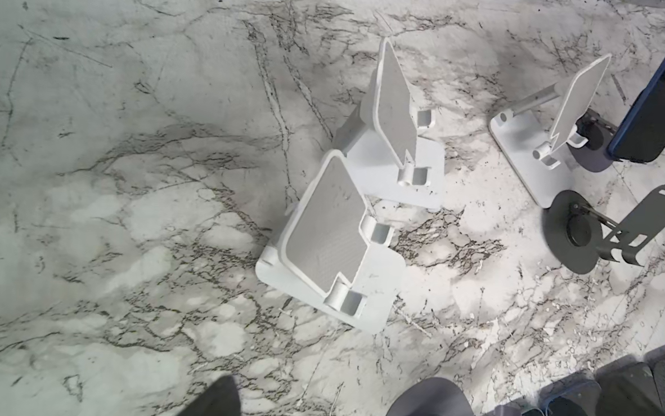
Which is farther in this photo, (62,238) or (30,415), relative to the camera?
(62,238)

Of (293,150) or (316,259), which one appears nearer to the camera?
(316,259)

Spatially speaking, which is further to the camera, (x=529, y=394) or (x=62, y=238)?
(x=529, y=394)

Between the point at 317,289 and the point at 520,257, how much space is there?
231 mm

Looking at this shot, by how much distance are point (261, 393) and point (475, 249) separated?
0.210 meters

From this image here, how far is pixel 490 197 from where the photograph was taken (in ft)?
1.201

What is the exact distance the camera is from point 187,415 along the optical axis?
8.2 cm

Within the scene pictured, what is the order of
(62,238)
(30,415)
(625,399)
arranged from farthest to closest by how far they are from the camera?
1. (62,238)
2. (30,415)
3. (625,399)

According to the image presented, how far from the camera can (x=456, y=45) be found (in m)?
0.408

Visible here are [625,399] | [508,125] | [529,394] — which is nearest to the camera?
[625,399]

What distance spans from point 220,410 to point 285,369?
222mm

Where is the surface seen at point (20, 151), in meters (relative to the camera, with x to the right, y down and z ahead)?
(-0.203, -0.038, 0.308)

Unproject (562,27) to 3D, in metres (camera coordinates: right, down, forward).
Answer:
(0.317, -0.234, 0.453)

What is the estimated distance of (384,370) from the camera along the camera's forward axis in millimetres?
309

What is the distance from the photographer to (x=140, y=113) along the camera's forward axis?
1.074 ft

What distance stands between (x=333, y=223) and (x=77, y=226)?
0.598 feet

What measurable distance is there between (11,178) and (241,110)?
5.83 inches

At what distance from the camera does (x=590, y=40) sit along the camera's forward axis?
1.513ft

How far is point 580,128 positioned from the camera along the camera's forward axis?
406 mm

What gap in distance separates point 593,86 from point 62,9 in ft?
1.471

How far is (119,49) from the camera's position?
1.105 ft

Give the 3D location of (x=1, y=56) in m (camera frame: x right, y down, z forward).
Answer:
(-0.225, -0.103, 0.321)

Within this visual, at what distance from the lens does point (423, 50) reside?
39.6cm
